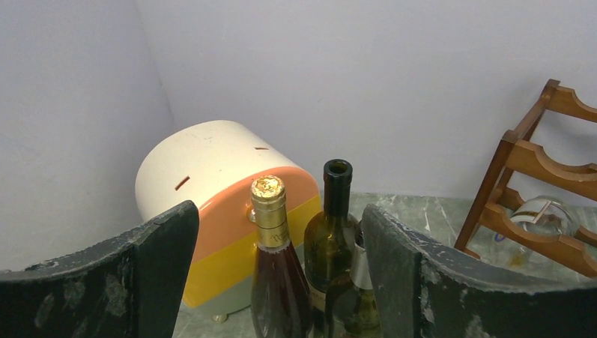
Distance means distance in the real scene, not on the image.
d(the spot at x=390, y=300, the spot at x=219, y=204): 11 inches
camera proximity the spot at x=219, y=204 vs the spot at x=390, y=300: the spot at x=390, y=300
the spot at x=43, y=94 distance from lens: 15 inches
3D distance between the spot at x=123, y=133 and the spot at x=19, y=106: 7 inches
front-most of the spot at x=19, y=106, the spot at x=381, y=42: the spot at x=19, y=106
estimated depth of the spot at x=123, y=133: 21 inches
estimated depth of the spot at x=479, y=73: 21 inches
